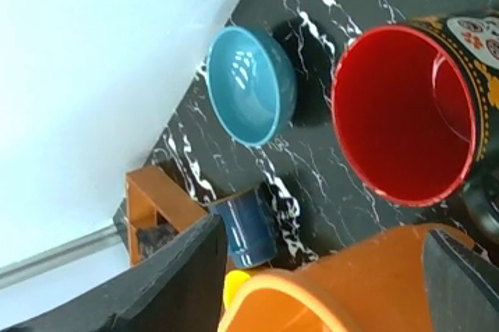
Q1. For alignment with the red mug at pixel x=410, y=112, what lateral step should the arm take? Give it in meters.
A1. The side offset from the fingertips to the red mug at pixel x=410, y=112 works out to 0.062 m to the right.

